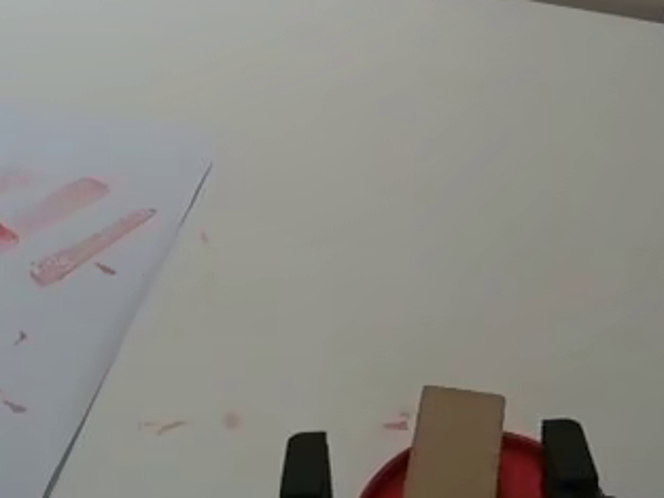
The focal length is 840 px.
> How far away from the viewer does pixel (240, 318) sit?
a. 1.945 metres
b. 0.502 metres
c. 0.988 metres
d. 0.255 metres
d.
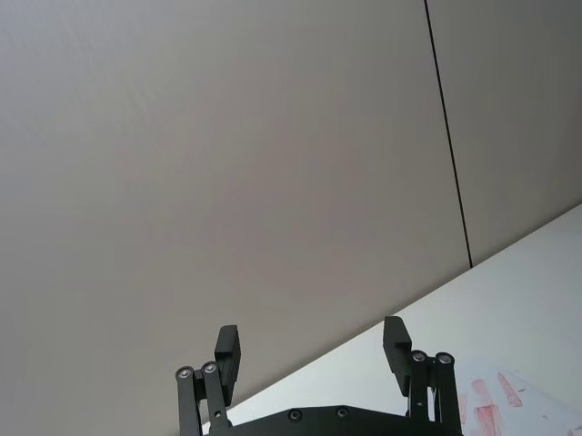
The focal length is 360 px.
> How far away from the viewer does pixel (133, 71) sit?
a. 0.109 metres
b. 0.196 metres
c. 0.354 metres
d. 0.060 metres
c.
